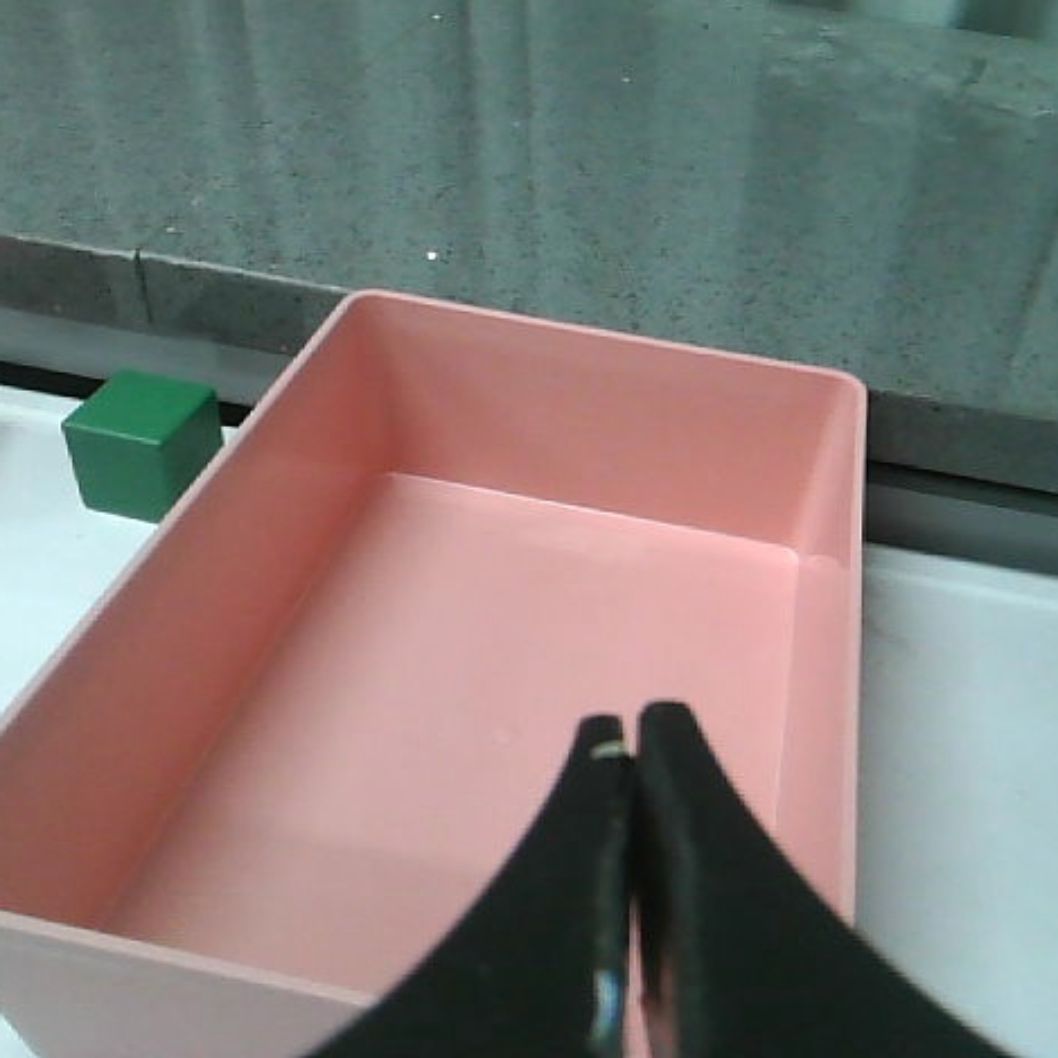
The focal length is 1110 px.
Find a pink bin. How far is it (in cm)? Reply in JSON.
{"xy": [842, 459], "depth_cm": 49.1}
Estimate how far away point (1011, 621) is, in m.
0.54
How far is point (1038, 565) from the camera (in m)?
0.56
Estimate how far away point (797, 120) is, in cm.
77.0
